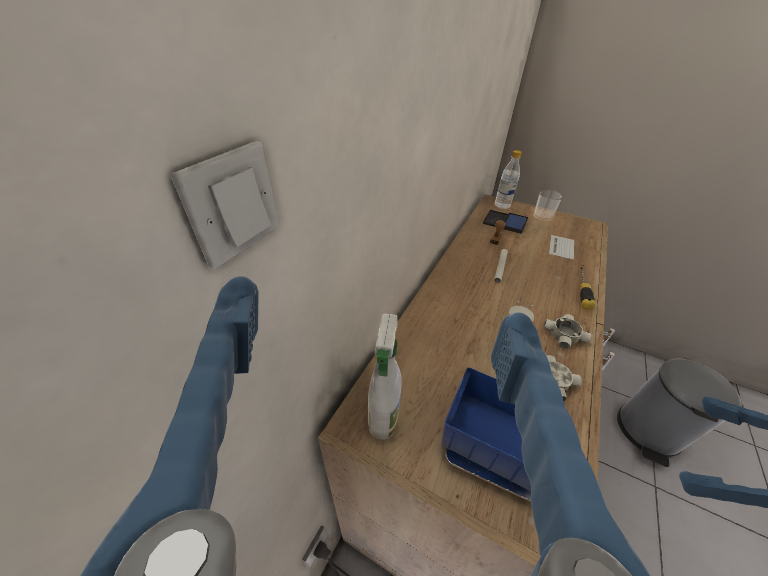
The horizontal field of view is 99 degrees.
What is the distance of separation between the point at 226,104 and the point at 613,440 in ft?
5.99

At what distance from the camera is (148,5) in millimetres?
197

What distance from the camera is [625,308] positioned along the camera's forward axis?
5.643 feet

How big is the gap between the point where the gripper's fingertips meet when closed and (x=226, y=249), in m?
0.19

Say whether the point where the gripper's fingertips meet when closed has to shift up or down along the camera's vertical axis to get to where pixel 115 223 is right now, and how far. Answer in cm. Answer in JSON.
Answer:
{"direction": "up", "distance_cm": 6.0}

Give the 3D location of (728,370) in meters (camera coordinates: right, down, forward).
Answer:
(1.723, 0.413, 1.655)

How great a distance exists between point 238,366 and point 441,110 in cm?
69.4

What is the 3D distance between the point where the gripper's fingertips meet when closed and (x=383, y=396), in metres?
0.41

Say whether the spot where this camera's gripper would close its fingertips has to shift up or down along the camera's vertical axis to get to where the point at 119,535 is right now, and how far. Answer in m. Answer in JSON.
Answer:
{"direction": "down", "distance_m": 0.027}

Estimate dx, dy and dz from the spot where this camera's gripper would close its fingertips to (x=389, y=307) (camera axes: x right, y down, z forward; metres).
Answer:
(0.015, 0.030, 0.625)

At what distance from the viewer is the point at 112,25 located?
0.18 metres

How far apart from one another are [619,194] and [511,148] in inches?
19.85

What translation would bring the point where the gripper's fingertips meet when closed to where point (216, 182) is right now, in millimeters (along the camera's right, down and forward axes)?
(-131, -101, 87)

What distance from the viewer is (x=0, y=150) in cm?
16.4

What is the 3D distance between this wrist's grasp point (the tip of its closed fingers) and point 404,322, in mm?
689

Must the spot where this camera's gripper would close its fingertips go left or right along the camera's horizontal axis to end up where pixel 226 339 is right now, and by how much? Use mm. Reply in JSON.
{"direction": "left", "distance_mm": 56}

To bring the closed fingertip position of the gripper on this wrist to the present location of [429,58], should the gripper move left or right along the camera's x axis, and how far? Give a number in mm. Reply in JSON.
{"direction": "right", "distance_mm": 78}

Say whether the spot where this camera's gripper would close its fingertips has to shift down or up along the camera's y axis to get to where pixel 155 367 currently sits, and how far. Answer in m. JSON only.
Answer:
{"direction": "down", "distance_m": 0.050}

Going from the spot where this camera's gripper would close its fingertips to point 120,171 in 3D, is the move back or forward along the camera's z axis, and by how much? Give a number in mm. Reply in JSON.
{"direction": "forward", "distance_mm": 36}

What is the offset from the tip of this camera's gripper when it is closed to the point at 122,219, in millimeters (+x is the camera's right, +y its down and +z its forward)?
(-173, -64, 46)
